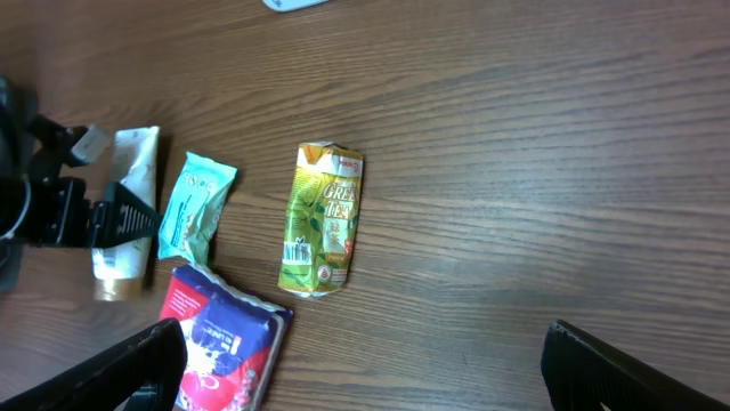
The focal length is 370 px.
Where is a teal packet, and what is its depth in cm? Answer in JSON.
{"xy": [203, 183], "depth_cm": 41.5}
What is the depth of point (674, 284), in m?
0.27
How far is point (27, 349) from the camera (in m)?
0.55
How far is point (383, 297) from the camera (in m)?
0.35
